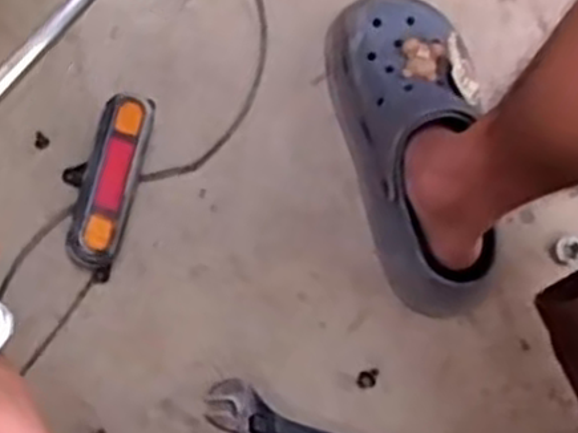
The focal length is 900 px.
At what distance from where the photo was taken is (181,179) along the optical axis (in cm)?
78.6

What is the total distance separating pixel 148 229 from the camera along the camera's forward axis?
77.0cm

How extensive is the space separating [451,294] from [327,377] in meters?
0.12

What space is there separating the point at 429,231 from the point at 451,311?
0.09 meters

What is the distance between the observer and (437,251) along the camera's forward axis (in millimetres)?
762

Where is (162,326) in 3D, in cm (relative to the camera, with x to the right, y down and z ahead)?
(-10.6, 9.2, 75.2)

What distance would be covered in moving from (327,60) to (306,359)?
26.4 centimetres

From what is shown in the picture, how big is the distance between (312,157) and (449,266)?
0.15 metres

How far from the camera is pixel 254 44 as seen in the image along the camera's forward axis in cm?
82.5

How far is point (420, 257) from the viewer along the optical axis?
29.94 inches

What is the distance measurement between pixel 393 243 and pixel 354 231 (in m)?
0.03

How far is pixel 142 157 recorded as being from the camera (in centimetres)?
77.8

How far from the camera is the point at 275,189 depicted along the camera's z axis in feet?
2.62

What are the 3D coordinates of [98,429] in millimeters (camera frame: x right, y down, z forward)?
(-154, 175, 715)

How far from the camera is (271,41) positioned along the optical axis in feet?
2.72

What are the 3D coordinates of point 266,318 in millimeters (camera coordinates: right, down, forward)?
(-21, 87, 773)

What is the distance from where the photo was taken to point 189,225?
778mm

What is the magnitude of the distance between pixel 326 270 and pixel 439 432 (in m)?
0.16
